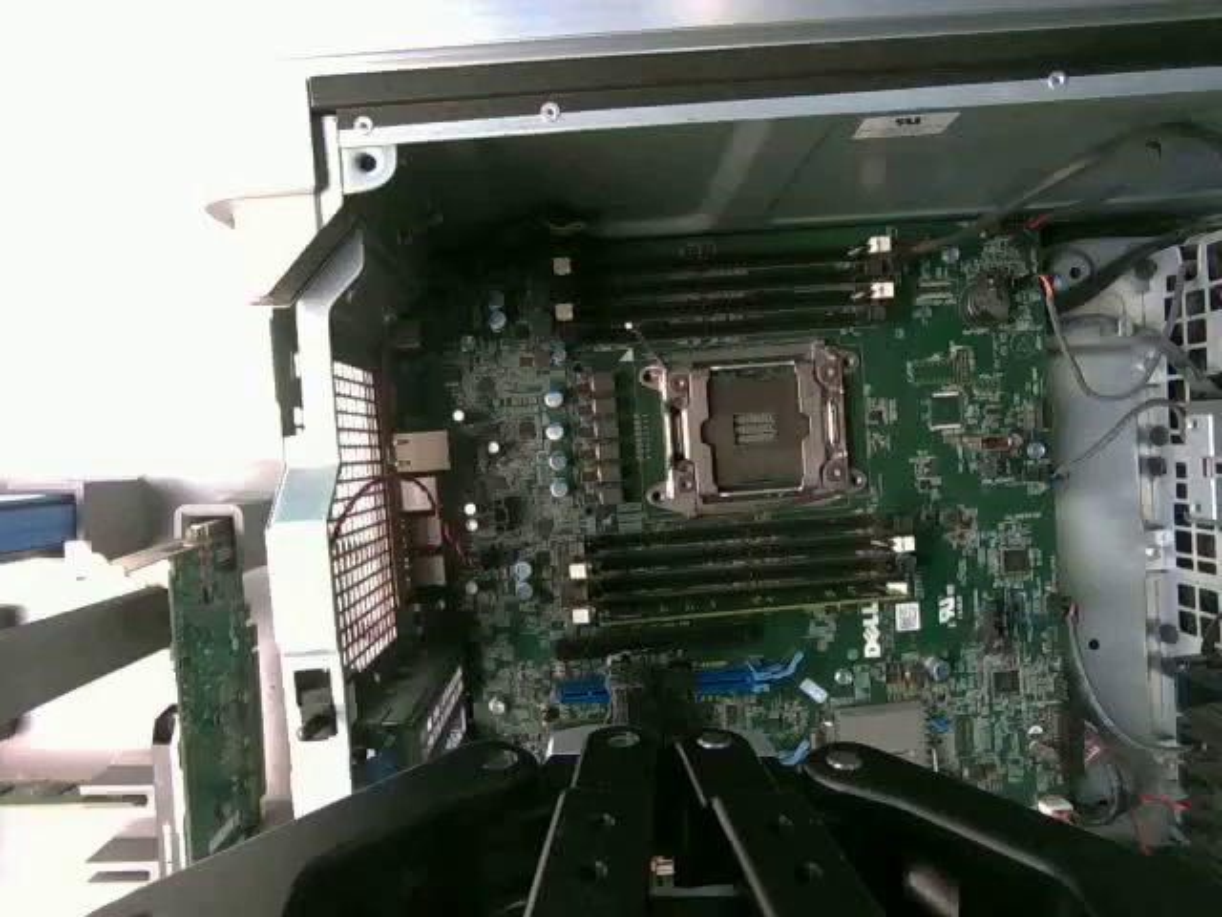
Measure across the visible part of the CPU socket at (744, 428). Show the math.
Physical span: about 8.3 cm
Edges: (666, 435), (845, 421)
Span in pixels = sqrt((845 - 666)^2 + (435 - 421)^2) = 180 px
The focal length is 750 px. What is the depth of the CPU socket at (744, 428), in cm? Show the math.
Depth = focal length * physical span / span in pixels = 750 * 8.3 / 180 = 34.6 cm
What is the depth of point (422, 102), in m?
0.198
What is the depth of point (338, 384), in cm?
25.9
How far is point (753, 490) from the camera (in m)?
0.349
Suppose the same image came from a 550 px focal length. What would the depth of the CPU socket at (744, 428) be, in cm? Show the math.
Depth = focal length * physical span / span in pixels = 550 * 8.3 / 180 = 25.4 cm
